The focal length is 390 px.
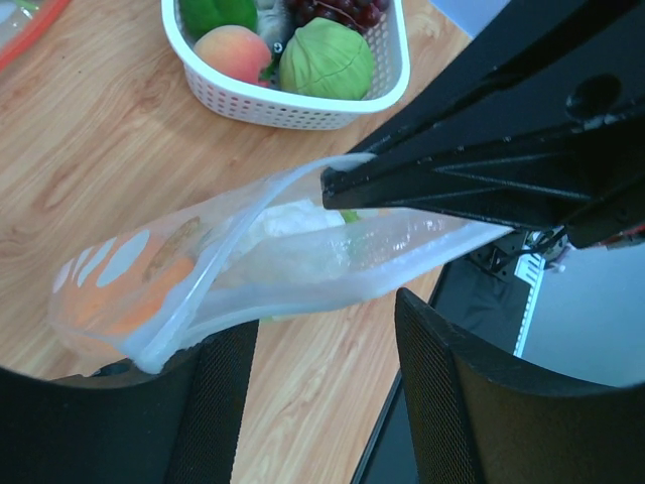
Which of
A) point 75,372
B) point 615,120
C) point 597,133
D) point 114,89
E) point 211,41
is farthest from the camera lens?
point 114,89

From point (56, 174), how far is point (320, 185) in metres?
0.317

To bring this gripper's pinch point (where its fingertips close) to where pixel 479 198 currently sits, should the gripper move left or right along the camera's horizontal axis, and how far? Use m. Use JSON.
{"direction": "right", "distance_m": 0.051}

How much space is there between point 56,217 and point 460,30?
1.924ft

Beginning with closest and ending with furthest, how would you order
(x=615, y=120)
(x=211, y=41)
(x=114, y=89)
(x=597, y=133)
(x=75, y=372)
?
1. (x=615, y=120)
2. (x=597, y=133)
3. (x=75, y=372)
4. (x=211, y=41)
5. (x=114, y=89)

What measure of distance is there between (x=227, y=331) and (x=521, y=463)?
0.073 meters

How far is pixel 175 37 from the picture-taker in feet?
1.038

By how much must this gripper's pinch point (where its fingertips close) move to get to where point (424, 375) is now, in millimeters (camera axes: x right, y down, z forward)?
(26, 14, -46)

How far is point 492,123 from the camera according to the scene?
91 millimetres

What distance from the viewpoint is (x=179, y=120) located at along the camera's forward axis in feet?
1.285

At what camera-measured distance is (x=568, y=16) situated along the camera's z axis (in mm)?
81

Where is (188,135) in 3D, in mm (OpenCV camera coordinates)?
(-140, -109, 391)

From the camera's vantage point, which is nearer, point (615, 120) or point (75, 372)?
point (615, 120)

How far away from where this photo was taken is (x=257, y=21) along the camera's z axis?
0.405 metres

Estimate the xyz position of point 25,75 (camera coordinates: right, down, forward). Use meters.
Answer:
(-0.273, -0.153, 0.350)

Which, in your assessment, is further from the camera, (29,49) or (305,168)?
(29,49)

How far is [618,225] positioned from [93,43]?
17.91 inches

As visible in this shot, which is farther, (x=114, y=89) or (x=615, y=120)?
(x=114, y=89)

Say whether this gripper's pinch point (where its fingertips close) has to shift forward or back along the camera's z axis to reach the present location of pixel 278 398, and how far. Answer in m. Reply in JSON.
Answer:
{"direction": "forward", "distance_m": 0.207}

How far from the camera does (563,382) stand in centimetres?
6.6

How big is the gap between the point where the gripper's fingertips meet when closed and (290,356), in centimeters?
23.9

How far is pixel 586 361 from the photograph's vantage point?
1.640ft

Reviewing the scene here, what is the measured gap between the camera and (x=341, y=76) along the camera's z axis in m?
0.366

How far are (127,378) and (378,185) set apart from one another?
0.081 metres

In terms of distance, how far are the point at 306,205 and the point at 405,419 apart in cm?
33.1

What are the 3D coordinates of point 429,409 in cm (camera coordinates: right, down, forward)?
(2.5, 4.1, 9.7)

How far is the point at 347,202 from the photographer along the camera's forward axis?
12.6 centimetres
